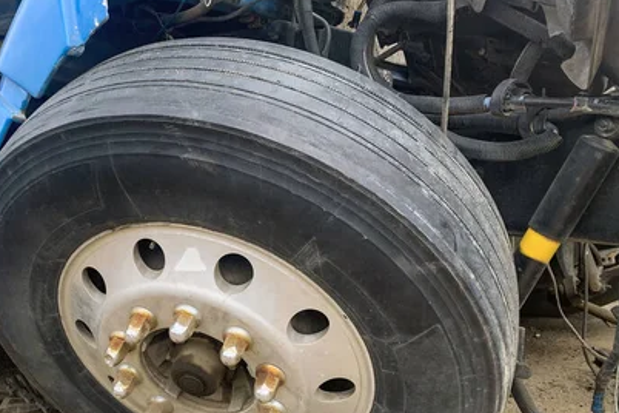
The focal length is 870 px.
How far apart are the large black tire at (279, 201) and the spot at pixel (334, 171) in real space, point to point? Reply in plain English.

Straight-line distance, the large black tire at (279, 201) to the spot at pixel (334, 171): 10 centimeters.

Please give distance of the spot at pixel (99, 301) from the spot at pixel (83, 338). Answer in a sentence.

distance from the spot at pixel (99, 301) to the spot at pixel (83, 338) is roughly 12 centimeters

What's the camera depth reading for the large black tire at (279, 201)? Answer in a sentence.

From the viewpoint of this photo, the large black tire at (279, 201) is 138 centimeters away.

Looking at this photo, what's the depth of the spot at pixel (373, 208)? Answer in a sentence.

The spot at pixel (373, 208) has a depth from the camera of 134 centimeters.

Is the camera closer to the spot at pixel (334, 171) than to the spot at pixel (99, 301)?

yes

